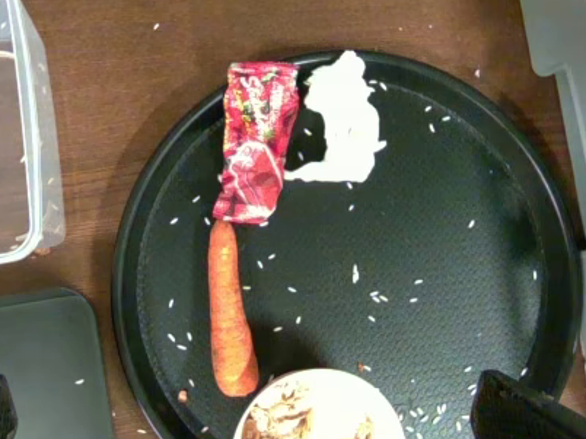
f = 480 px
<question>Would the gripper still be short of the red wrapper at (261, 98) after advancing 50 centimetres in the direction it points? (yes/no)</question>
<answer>no</answer>
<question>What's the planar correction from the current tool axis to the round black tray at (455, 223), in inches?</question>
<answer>6.7 inches to the right; 3.6 inches down</answer>
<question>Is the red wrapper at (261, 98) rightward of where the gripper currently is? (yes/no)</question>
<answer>yes</answer>
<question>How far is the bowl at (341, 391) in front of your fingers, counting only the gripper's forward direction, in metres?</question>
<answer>0.188 metres</answer>
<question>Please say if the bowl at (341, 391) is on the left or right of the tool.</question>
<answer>right</answer>
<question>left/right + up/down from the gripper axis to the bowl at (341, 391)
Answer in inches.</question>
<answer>2.7 inches to the right; 7.3 inches down</answer>
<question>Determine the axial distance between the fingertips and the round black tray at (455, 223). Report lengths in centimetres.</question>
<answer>27.7 centimetres</answer>
